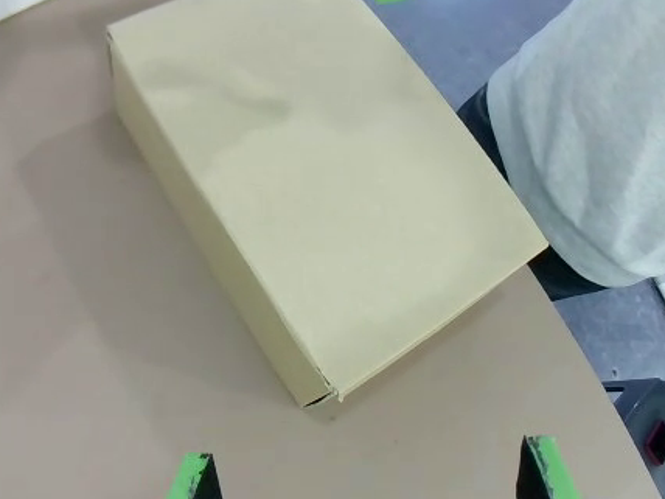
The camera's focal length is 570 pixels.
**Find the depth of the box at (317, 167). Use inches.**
15.1 inches

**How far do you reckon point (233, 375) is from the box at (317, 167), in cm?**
17.7 centimeters

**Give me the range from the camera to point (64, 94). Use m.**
0.502 meters

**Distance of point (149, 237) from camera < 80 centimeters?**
Yep

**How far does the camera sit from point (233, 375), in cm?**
43.6 centimeters

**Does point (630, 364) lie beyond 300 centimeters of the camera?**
Nope

